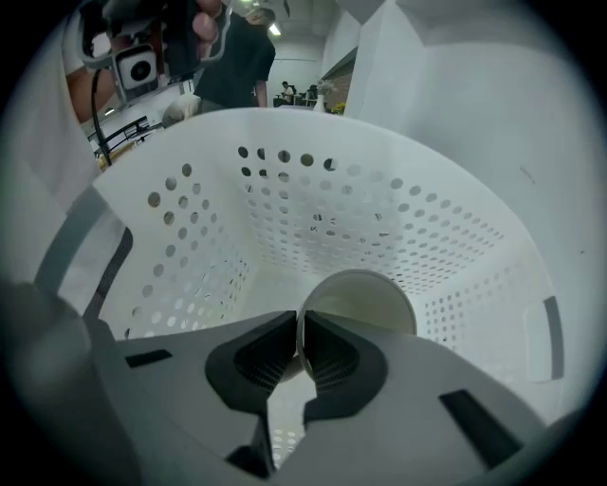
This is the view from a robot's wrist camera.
**Question:** Please tell me whether the cup near (365, 299) or the spot at (274, 166) is farther from the camera.
A. the cup near (365, 299) B. the spot at (274, 166)
**Answer:** A

**Question:** what is distance of the spot at (235, 126) to the camera
A. 17 millimetres B. 78 millimetres C. 36 millimetres D. 8 millimetres
**Answer:** B

**Question:** How far is the basket wall near (285, 219) from where the picture was taken?
A. 68 millimetres B. 137 millimetres
**Answer:** B

**Question:** Which lies at the greater depth: the spot at (319, 160) or the spot at (370, 230)?
A. the spot at (370, 230) B. the spot at (319, 160)
**Answer:** A

**Question:** I want to know how far the spot at (298, 154) is from the cup near (365, 299).
A. 138 millimetres B. 89 millimetres C. 214 millimetres D. 58 millimetres
**Answer:** A

**Question:** what depth is the spot at (409, 187) at
A. 30 millimetres B. 144 millimetres C. 85 millimetres D. 50 millimetres
**Answer:** C

